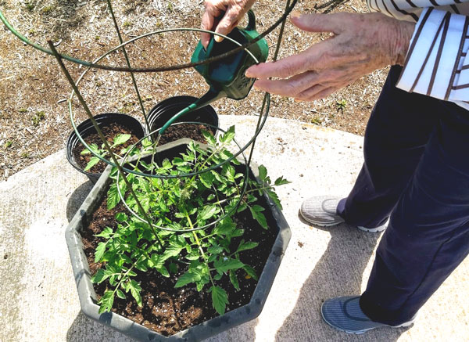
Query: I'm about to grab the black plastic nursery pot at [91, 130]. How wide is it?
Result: About 19 cm.
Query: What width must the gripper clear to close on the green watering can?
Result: I'd say 12 cm.
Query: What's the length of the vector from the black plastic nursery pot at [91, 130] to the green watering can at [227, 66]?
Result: approx 62 cm
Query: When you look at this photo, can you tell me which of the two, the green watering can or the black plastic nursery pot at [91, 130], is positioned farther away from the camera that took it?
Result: Looks like the black plastic nursery pot.
